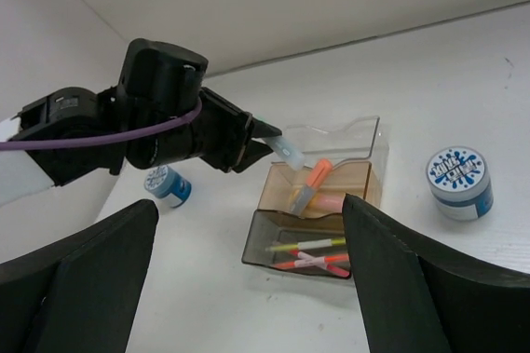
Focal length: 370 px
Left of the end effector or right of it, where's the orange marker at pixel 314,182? Right, no doubt.
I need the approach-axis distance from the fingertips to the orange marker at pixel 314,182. Approximately 232 millimeters.
